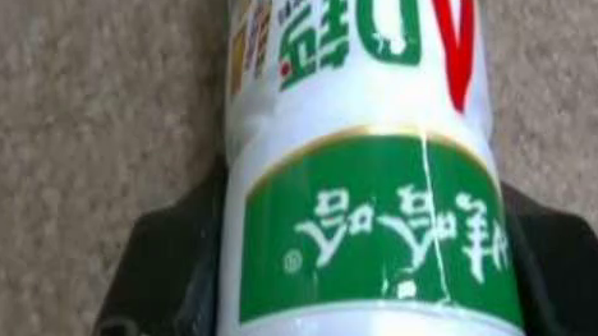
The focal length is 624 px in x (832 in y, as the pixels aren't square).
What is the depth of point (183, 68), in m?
0.147
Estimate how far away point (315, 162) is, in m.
0.091
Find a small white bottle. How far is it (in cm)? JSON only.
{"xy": [361, 189], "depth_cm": 8.8}
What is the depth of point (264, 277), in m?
0.089
